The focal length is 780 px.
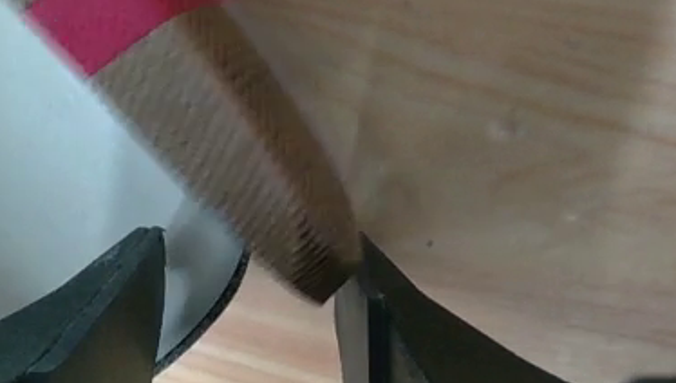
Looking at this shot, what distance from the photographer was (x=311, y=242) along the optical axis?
0.407 feet

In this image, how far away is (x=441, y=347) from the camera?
0.090 metres

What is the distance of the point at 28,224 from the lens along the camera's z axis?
166mm

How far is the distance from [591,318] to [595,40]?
52mm

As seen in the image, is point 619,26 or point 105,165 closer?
point 619,26

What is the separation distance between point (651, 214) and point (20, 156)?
0.121 meters

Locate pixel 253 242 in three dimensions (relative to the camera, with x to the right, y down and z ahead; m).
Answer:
(-0.014, 0.008, 0.125)

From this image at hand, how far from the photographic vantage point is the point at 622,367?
0.147m

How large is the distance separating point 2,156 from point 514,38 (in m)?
0.106

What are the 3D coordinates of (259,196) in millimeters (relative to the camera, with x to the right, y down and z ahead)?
(-12, 1, 121)

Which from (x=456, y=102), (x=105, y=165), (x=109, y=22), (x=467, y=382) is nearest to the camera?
(x=467, y=382)

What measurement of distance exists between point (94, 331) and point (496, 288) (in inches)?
3.11

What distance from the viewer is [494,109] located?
5.10 inches

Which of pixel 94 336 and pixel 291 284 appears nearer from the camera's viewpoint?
pixel 94 336

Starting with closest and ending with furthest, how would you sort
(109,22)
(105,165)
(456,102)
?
(109,22) → (456,102) → (105,165)

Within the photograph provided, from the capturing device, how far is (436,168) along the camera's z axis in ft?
0.454

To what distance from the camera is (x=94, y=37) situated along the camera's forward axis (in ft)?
0.364

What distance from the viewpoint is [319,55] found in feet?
0.442

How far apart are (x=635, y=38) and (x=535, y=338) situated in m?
0.060

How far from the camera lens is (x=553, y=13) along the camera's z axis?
119 mm

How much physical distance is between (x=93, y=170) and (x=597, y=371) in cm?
10.4

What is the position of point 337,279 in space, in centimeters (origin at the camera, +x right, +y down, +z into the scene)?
(0.0, 1.4, 13.0)

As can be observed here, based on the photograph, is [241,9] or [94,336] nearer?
[94,336]
